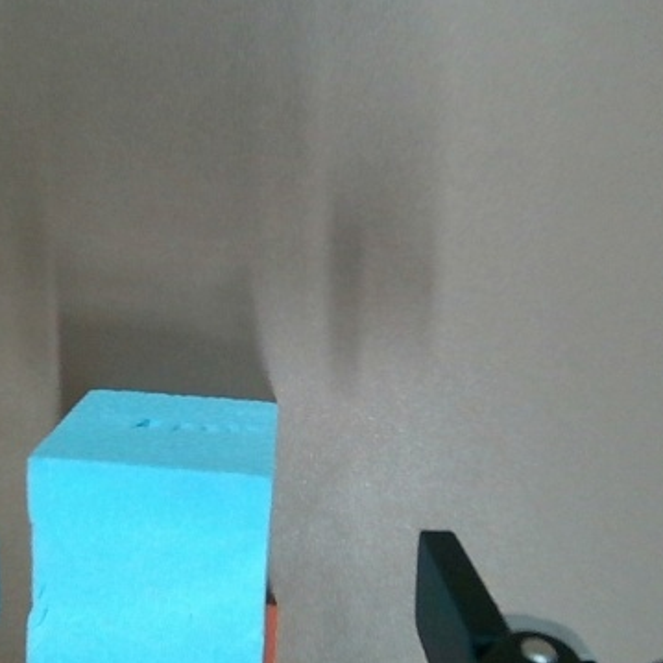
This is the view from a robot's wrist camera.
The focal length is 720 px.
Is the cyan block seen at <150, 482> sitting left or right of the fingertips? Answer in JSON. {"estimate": "left"}
